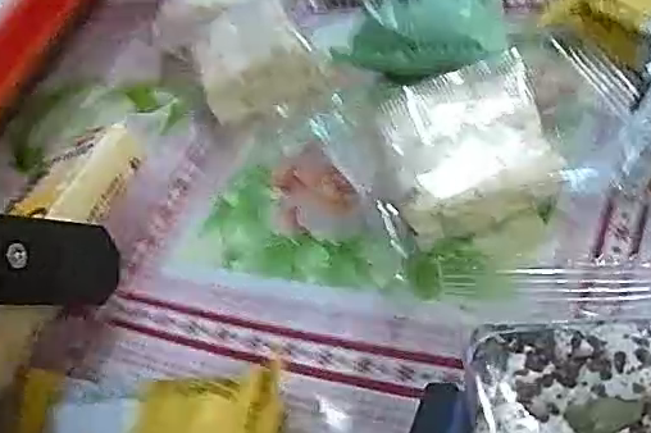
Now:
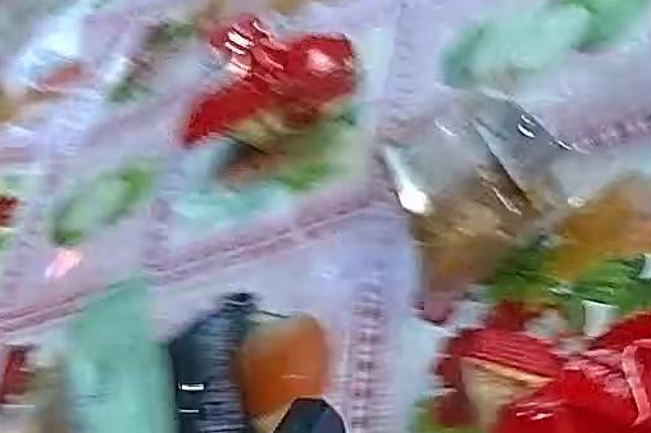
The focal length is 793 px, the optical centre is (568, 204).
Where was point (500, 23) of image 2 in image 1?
out of view
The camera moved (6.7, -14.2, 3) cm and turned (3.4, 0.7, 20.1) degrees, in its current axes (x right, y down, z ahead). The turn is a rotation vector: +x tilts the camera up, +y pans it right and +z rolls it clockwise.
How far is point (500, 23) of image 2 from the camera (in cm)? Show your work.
In image 1: out of view, so can't triangulate
Depth: about 30.4 cm
